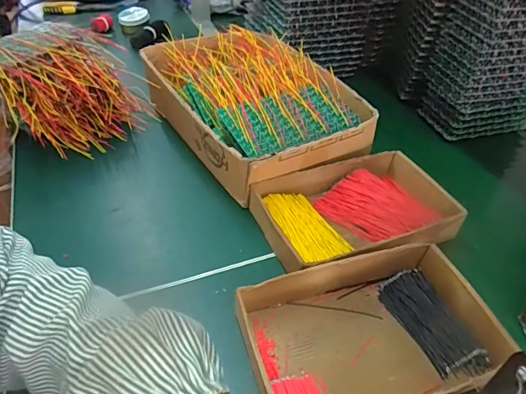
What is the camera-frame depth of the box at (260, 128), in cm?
67.1
